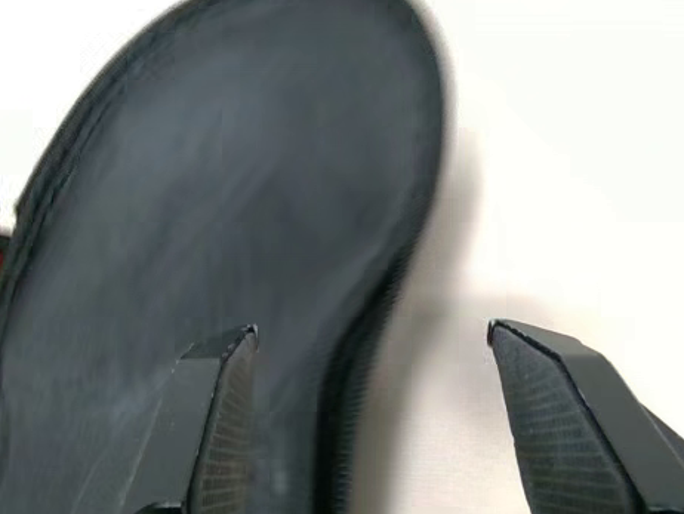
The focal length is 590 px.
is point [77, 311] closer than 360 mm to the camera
yes
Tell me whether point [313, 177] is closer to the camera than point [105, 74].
yes
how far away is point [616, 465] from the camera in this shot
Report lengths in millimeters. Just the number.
65
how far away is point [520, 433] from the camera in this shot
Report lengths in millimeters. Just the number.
94
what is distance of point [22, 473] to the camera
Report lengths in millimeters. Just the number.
151
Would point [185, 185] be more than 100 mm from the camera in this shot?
yes
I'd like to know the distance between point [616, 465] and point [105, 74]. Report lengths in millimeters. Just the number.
207
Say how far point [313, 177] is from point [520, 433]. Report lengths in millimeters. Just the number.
84
